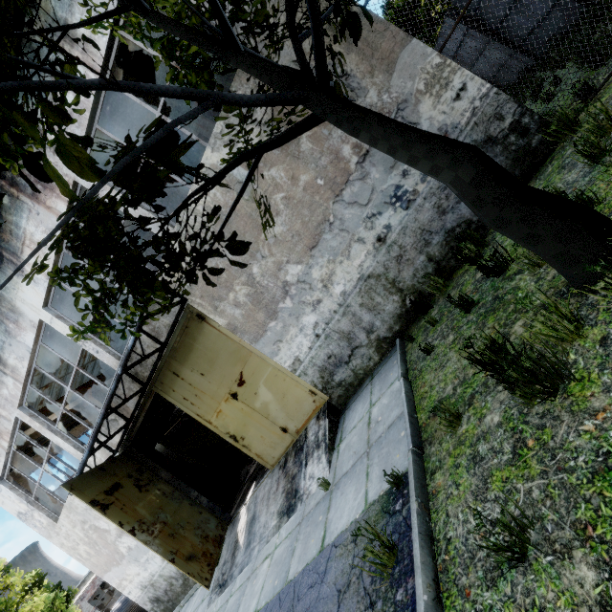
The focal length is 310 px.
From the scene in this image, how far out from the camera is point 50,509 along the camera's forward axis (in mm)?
11359

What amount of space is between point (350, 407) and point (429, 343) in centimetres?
275

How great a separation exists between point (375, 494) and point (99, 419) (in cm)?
633

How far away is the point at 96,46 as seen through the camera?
6.46 feet

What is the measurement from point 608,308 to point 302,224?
4775 millimetres

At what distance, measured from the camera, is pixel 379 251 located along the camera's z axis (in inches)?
233

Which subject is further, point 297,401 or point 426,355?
point 297,401

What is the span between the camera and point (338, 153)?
5.59m

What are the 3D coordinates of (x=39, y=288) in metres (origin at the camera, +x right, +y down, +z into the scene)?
(-7.08, -0.47, 8.13)

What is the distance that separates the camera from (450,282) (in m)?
5.60

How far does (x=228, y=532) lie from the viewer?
8891mm

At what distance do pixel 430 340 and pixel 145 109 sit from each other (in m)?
11.2

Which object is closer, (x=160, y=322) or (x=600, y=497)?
(x=600, y=497)

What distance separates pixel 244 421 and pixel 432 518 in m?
5.99

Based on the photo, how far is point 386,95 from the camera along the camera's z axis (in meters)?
5.17

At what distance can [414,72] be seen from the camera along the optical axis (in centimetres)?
500

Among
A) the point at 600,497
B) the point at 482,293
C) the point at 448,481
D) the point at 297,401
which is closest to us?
the point at 600,497

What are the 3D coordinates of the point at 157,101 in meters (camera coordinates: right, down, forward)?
(-3.87, -5.32, 7.97)

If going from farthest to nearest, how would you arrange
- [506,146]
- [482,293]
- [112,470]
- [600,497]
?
1. [112,470]
2. [506,146]
3. [482,293]
4. [600,497]

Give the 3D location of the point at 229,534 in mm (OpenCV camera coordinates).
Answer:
(-2195, 6504, 8727)

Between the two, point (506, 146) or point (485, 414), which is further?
point (506, 146)

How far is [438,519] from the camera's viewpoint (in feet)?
8.26

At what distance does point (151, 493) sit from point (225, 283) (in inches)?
243
